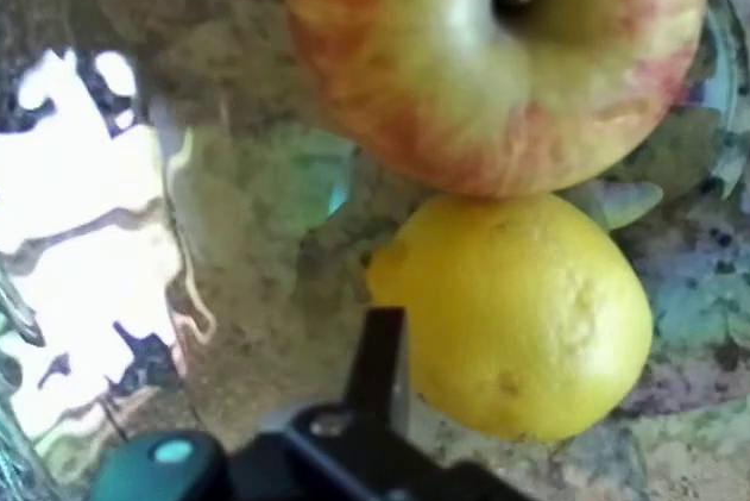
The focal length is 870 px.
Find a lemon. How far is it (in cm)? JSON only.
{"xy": [514, 285], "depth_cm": 18.0}
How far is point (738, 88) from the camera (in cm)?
23.0
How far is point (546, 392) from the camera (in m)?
0.184
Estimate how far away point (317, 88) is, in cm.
16.3
